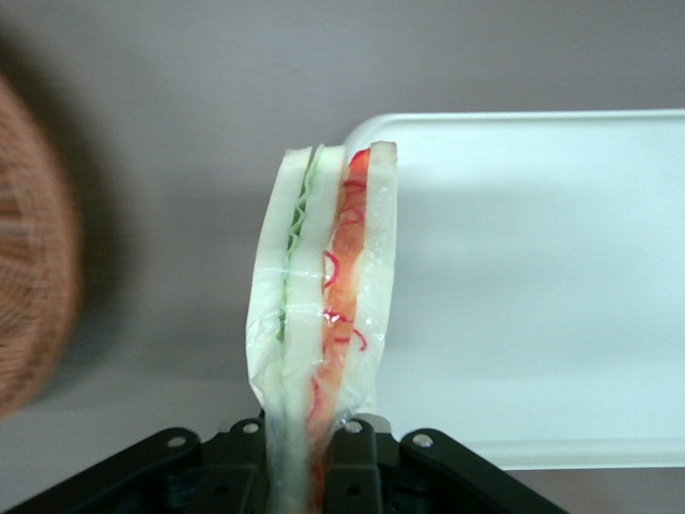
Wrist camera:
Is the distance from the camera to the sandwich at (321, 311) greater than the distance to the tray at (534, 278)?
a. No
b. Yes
a. No

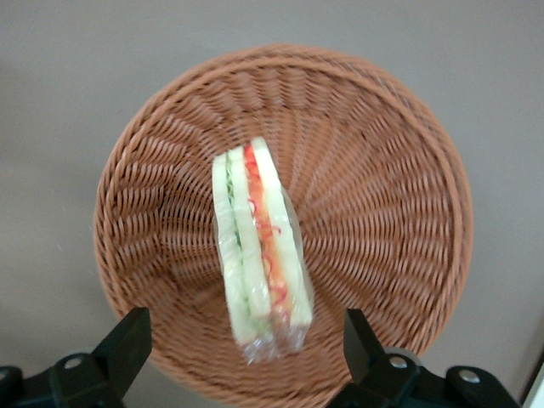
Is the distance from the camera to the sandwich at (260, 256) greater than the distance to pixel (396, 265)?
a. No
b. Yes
a. No

